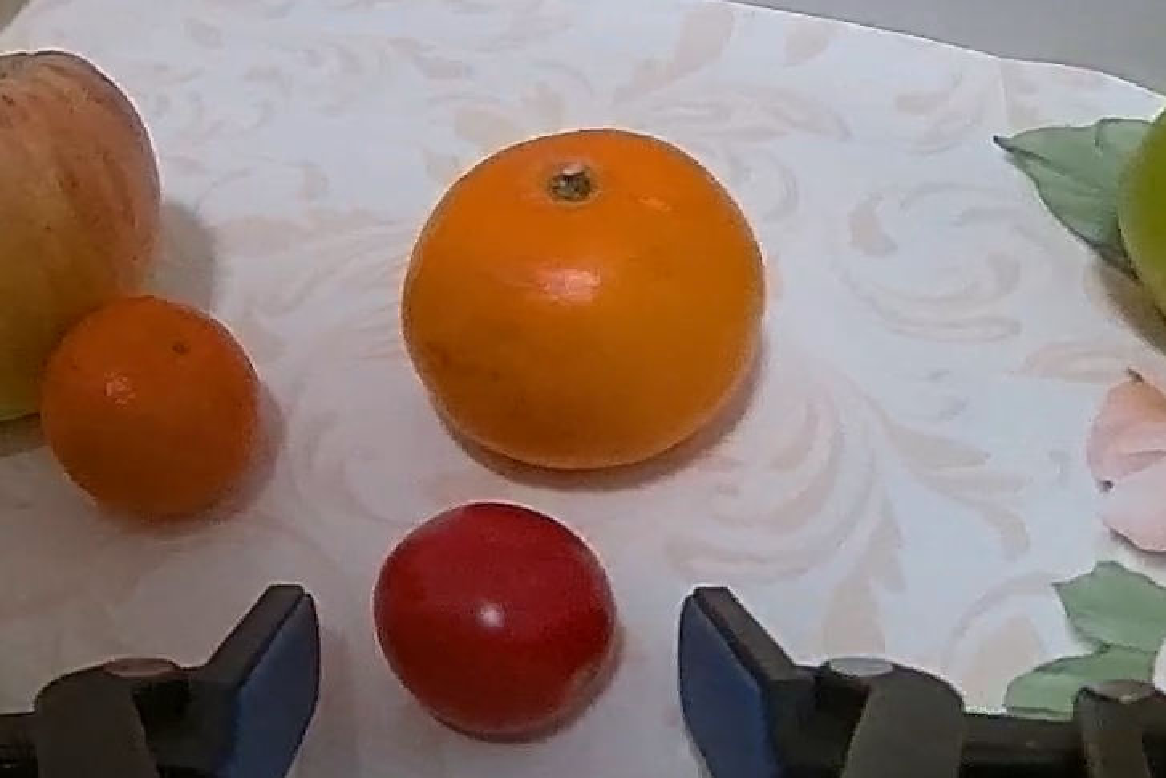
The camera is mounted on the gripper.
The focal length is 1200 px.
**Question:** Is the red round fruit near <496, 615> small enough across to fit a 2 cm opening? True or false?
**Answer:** false

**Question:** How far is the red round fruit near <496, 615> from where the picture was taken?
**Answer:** about 14.9 cm

